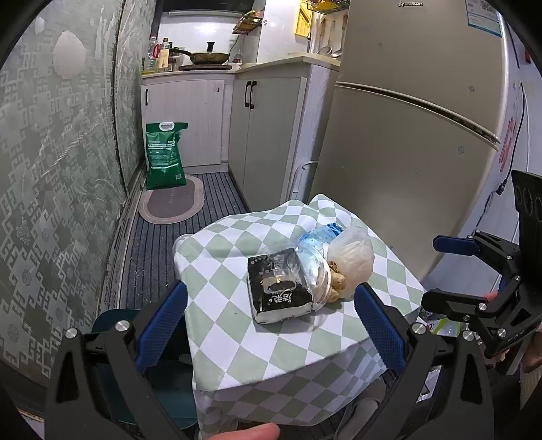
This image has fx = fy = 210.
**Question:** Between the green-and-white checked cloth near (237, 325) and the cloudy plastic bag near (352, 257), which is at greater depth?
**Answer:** The cloudy plastic bag.

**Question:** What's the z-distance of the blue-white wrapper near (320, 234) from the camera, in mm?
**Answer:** 253 mm.

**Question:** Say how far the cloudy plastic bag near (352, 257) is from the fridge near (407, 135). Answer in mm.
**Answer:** 251 mm.

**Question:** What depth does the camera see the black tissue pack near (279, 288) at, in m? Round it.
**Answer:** 0.18 m.

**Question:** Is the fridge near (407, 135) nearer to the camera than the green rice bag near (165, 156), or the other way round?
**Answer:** The fridge.

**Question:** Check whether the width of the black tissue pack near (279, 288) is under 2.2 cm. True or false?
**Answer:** False.

